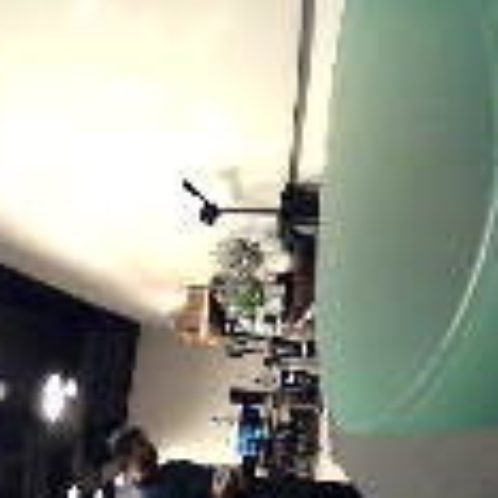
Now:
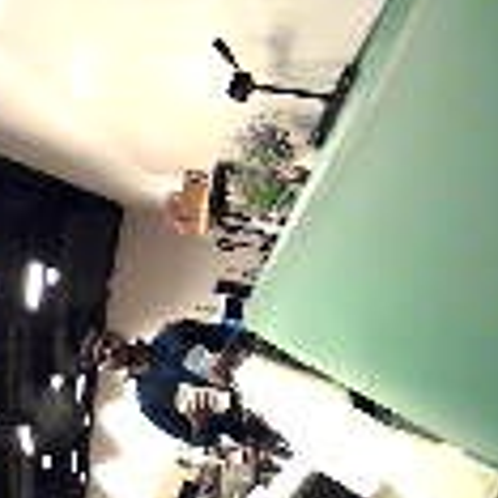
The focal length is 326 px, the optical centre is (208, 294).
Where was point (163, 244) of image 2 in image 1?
[174, 357]
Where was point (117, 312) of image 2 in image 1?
[133, 426]
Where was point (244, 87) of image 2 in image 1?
[212, 214]
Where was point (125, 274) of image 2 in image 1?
[140, 389]
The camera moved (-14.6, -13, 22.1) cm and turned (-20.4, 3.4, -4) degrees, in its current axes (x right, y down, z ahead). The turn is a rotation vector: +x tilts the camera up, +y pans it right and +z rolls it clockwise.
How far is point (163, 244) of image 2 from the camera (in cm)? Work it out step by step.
Same point in image 1: (174, 357)
Lens distortion: small
Corrected for the turn = (174, 357) rotated by (20.4, -3.4, 4) degrees = (154, 237)
Shift in x = 154 − 163 = -9 px, too small to triangulate
Depth ≈ 538.0 cm
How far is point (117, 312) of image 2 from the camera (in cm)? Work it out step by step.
Same point in image 1: (133, 426)
Lens distortion: too large to triangulate
Depth ≈ 556.5 cm
